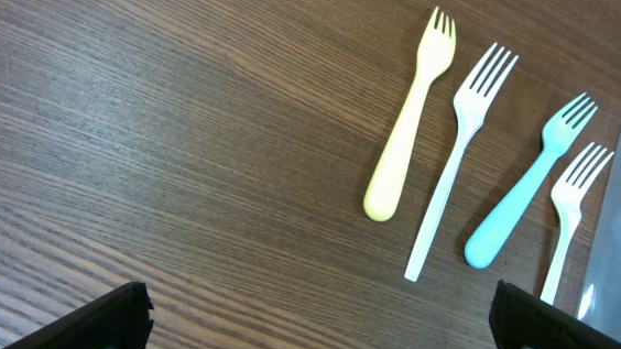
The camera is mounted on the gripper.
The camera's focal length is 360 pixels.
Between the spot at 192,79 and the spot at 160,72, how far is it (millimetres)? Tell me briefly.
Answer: Estimated: 18 mm.
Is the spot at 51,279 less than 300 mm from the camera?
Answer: Yes.
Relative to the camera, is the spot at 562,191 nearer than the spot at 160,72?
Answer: No.
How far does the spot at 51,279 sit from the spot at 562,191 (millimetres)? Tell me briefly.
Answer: 329 mm or so.
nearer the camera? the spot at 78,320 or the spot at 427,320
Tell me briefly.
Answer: The spot at 78,320 is closest.
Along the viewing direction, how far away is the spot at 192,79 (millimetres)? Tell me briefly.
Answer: Roughly 215 mm from the viewpoint.
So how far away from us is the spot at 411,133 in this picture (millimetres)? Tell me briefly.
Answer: 234 mm.
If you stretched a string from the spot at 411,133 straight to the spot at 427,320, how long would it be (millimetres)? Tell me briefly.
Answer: Around 121 mm, point to point.
